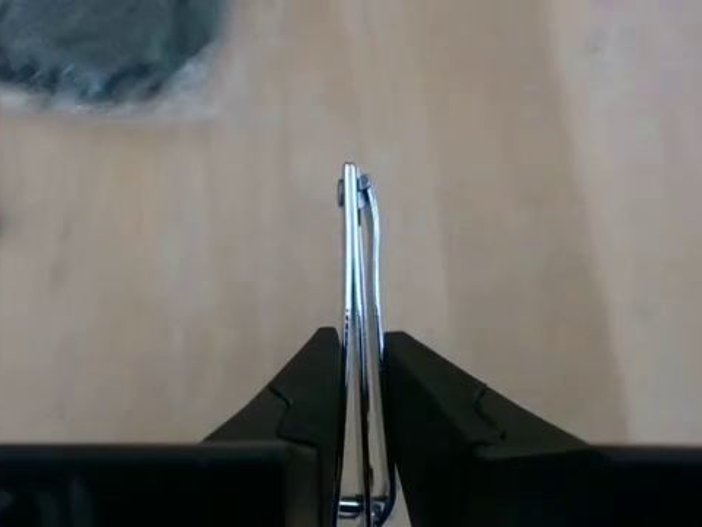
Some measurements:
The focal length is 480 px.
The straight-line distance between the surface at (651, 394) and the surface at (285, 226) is 5 inches.
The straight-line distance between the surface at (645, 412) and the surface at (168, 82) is 7 inches.
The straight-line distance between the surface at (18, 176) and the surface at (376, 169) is 4 inches.
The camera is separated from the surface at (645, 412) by 6 inches.
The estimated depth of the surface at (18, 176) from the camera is 5 inches.
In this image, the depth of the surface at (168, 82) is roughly 6 inches.
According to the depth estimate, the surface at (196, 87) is 6 inches from the camera.
